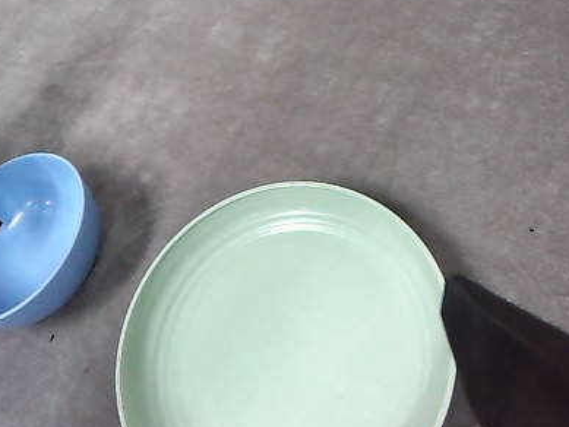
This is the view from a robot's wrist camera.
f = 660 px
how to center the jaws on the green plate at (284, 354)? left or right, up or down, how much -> right 4.7 centimetres and down 17.8 centimetres
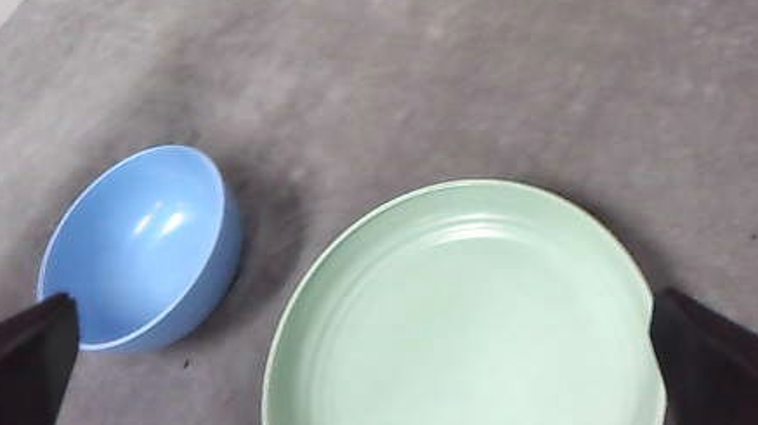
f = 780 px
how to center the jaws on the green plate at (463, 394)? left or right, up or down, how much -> right 4.7 centimetres and down 18.2 centimetres
